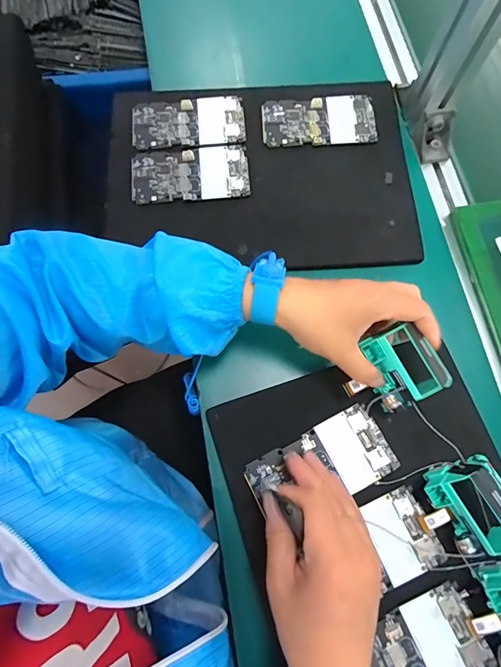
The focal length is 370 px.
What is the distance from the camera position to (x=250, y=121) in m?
0.447

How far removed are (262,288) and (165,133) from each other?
10.74 inches

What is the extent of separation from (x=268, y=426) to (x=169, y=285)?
6.35 inches

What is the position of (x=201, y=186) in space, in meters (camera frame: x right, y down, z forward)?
(-0.055, -0.168, 0.422)

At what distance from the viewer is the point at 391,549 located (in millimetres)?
324

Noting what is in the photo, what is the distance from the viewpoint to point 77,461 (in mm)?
230

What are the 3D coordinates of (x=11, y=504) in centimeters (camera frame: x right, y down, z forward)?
(-12.1, 8.7, 18.8)

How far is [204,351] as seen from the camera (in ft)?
1.023

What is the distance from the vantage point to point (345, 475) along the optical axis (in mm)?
339

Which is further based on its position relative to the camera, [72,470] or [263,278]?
[263,278]

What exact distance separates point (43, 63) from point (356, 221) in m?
0.600

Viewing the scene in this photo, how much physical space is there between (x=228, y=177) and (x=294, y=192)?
3.03 inches

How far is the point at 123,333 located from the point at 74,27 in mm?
637

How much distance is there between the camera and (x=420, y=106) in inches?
16.57

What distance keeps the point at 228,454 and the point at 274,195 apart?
284mm

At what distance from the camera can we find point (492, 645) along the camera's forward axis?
30.5 cm

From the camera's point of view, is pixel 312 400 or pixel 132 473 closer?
pixel 132 473

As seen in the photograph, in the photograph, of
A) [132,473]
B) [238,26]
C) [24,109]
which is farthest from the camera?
[238,26]

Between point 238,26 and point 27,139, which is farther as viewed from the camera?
point 238,26

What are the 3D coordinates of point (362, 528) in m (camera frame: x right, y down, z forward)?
(0.080, 0.140, 0.265)

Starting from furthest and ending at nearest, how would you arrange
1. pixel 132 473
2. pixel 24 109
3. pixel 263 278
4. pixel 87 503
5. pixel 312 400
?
pixel 24 109 → pixel 312 400 → pixel 263 278 → pixel 132 473 → pixel 87 503

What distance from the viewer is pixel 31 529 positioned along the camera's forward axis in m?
0.189

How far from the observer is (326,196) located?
424mm
